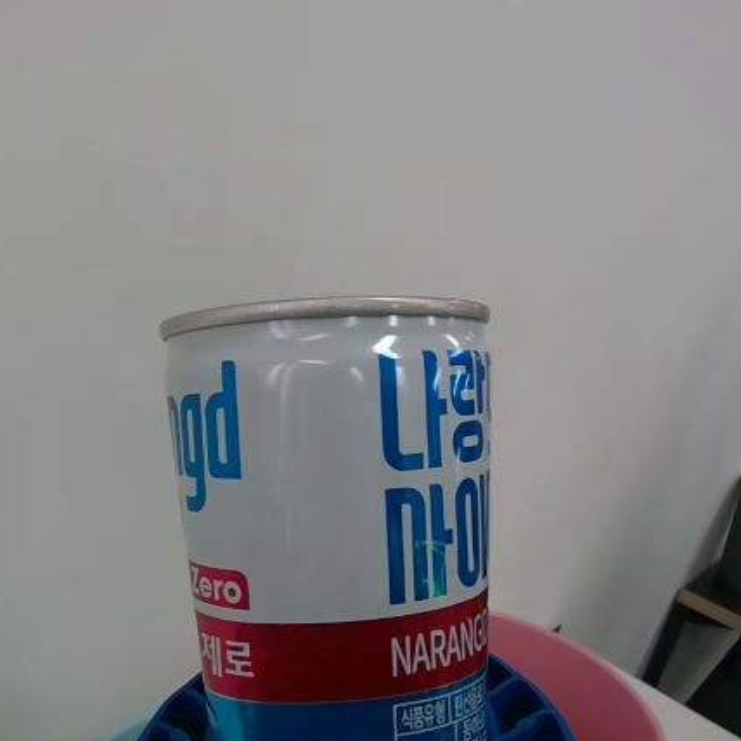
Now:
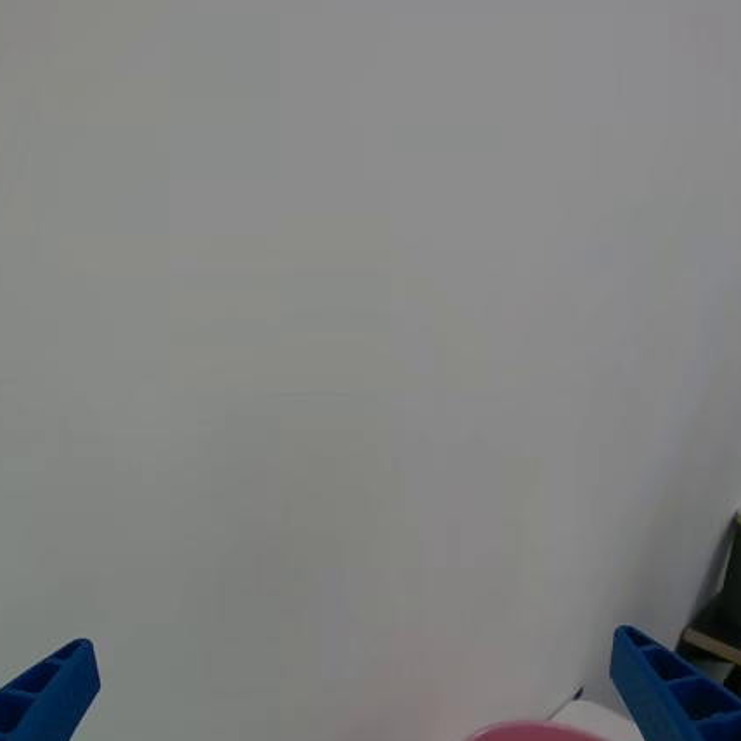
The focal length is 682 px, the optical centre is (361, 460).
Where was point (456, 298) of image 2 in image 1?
[406, 104]
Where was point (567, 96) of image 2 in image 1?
out of view
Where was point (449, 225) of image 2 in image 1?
[397, 3]
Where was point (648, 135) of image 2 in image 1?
out of view
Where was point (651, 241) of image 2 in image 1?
[656, 111]
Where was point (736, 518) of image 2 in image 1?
out of view
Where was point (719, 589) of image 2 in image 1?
[719, 553]
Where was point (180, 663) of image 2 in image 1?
[39, 472]
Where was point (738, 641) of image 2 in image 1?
[734, 606]
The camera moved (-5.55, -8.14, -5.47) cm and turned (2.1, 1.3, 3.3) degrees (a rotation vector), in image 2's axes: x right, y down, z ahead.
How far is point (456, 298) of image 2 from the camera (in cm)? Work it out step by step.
Same point in image 1: (406, 104)
Lens distortion: small
Without the rotation = (406, 104) rotated by (-2.1, -1.3, -3.3) degrees = (370, 134)
Disparity in y = 134 − 298 = -164 px
Pixels from centre = 134 − 460 = -326 px
Depth = (focal length × move down − pixels from centre × move ahead) ÷ disparity = (682 × (-8.14) − (-326) × (-5.47)) ÷ (-164) = (-5551.48 − 1783.22) ÷ (-164) = -7334.7 ÷ (-164) = 44.7 cm
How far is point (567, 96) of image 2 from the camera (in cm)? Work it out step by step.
Same point in image 1: out of view, so can't triangulate
Depth ≈ 46.8 cm
